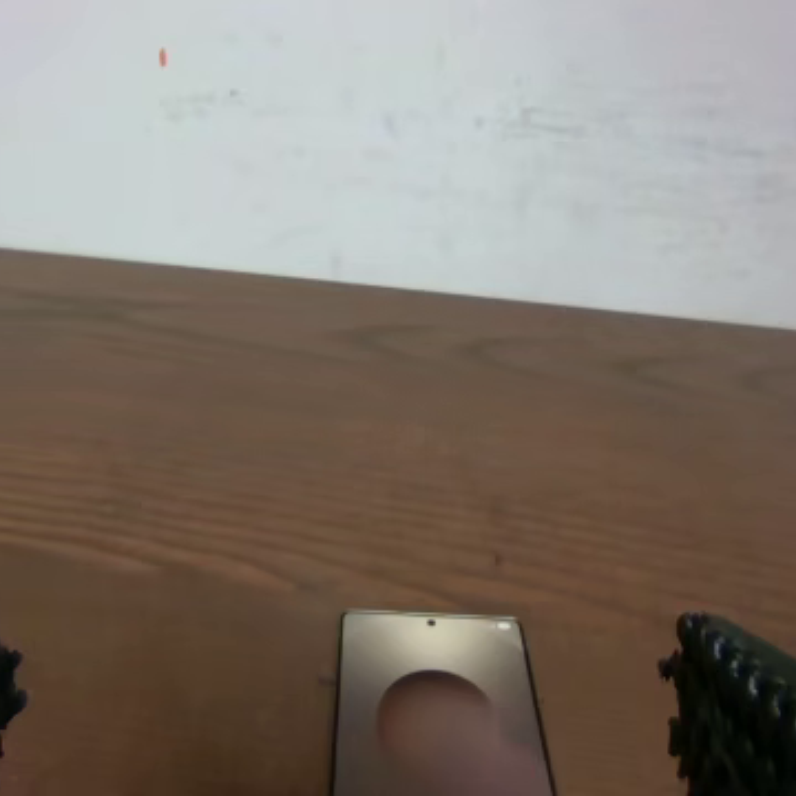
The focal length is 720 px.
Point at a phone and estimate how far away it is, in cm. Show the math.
Pixel: (438, 737)
Endpoints: (337, 703), (536, 703)
Size in the image = 536 − 337 = 199 px
Actual size ≈ 7.7 cm
Distance = focal length × actual size ÷ size in the image = 720 × 7.7 ÷ 199 = 27.9 cm
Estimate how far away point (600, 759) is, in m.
0.261
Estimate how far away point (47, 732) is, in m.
0.252
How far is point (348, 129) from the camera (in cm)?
54.7
